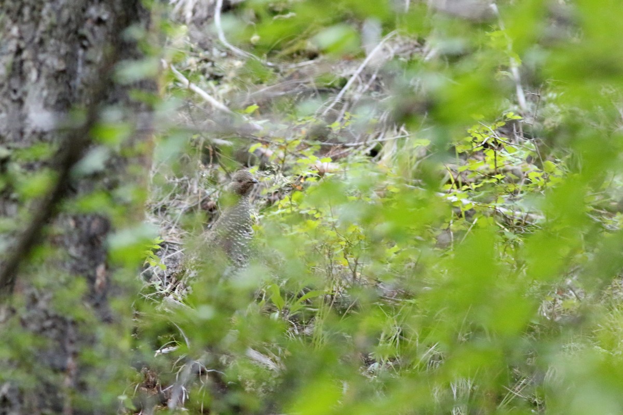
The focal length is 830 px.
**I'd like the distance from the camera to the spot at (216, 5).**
11.6 ft

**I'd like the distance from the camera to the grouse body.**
8.5 ft

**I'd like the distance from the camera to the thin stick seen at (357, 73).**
10.3 ft

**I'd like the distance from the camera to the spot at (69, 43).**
5.8 ft

